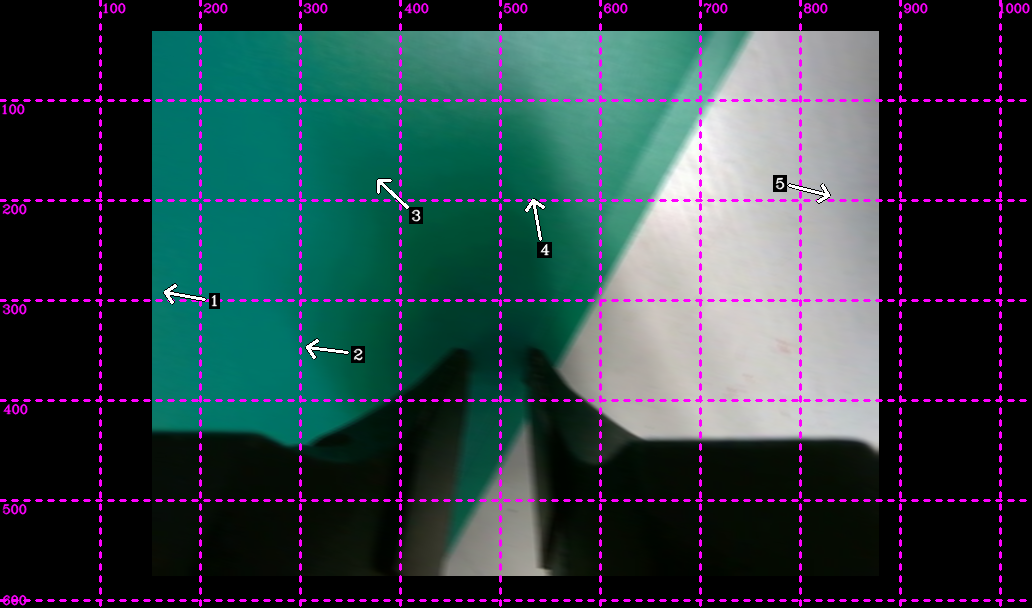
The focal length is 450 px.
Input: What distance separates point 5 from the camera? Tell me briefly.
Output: Point 5 sits about 0.125 m away.
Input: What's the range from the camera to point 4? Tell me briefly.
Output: Around 0.129 m.
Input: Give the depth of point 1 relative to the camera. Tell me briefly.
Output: 0.144 m, roughly.
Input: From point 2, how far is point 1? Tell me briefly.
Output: About 0.049 m, straight-line.
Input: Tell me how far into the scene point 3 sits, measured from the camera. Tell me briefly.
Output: Maybe 0.127 m.
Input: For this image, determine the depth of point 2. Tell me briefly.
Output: 0.148 m from the camera.
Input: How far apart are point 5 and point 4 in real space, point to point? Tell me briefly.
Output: They're about 0.084 m apart.
